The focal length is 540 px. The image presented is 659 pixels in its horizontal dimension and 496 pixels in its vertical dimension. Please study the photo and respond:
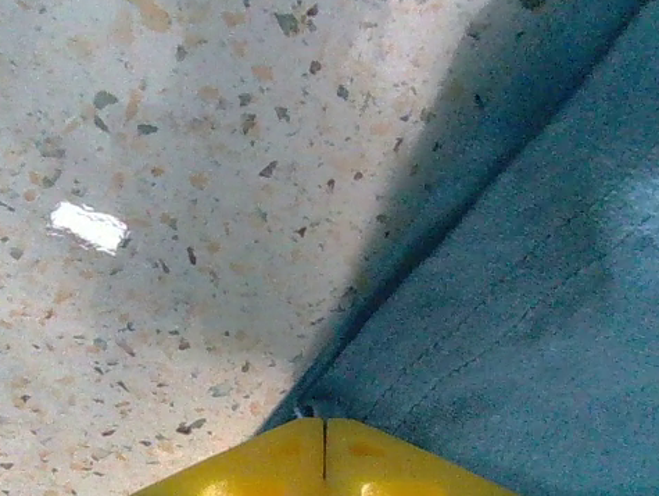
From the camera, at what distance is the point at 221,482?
0.07 m

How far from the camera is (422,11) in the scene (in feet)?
0.26

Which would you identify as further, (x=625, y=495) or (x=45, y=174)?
(x=625, y=495)

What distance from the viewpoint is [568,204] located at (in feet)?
0.28

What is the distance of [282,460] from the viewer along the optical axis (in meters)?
0.07

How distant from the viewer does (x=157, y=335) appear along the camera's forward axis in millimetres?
99

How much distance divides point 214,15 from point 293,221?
34 mm

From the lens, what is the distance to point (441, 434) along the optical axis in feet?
0.34

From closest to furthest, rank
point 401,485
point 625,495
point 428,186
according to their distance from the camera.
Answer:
point 401,485 → point 428,186 → point 625,495

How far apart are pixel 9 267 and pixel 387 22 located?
0.241ft

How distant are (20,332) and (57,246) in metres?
0.02

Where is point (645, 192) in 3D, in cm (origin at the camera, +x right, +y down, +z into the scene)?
(4.7, -0.8, 8.1)

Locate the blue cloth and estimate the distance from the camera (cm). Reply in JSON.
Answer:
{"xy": [566, 306], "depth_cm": 9.1}

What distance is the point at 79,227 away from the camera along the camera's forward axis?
0.09 metres

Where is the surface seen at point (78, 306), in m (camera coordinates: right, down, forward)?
(-0.045, 0.010, 0.094)

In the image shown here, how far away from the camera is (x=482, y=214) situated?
0.286ft

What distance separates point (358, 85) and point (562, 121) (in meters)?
0.03

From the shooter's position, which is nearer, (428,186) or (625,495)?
(428,186)
